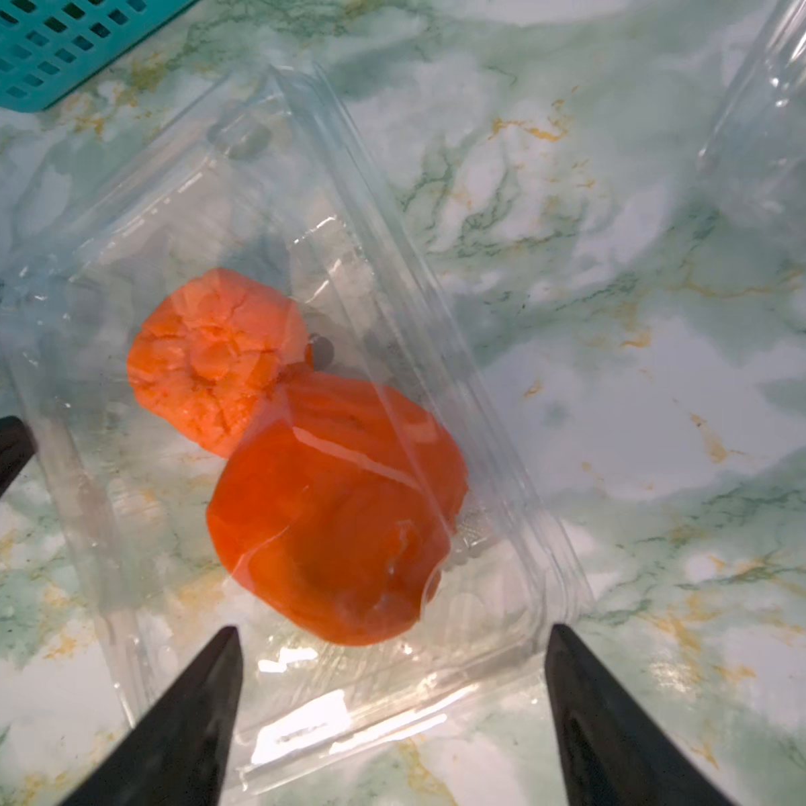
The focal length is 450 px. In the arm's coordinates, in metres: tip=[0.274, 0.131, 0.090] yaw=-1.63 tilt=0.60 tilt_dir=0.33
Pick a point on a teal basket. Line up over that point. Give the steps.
Teal basket: pixel (5, 52)
Spot straight below the gripper: (411, 599)
Gap right in the picture ≈ -0.186 m
Gap up in the picture ≈ 0.198 m
Picture right, in the arm's axes = (cos(yaw), sin(yaw)) = (cos(-1.63), sin(-1.63)) = (-0.059, -0.998)
Picture up, in the arm's axes = (-sin(yaw), cos(yaw)) = (0.998, -0.059)
Move = gap right × picture right + gap up × picture up = -0.186 × (-0.059, -0.998) + 0.198 × (0.998, -0.059) = (0.209, 0.174) m
Target = tip + move = (0.274, 0.131) + (0.209, 0.174) = (0.483, 0.305) m
Length of the move = √(0.209² + 0.174²) = 0.272 m
Already lined up (within 0.02 m)? 0.272 ≥ 0.02, so no
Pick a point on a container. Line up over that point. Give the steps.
Container: pixel (256, 191)
Spot straight below the gripper: (411, 599)
Gap right in the picture ≈ -0.082 m
Gap up in the picture ≈ 0.144 m
Picture right, in the arm's axes = (cos(yaw), sin(yaw)) = (cos(-1.63), sin(-1.63)) = (-0.059, -0.998)
Picture up, in the arm's axes = (-sin(yaw), cos(yaw)) = (0.998, -0.059)
Move = gap right × picture right + gap up × picture up = -0.082 × (-0.059, -0.998) + 0.144 × (0.998, -0.059) = (0.149, 0.073) m
Target = tip + move = (0.274, 0.131) + (0.149, 0.073) = (0.423, 0.204) m
Length of the move = √(0.149² + 0.073²) = 0.166 m
Already lined up (within 0.02 m)? 0.166 ≥ 0.02, so no
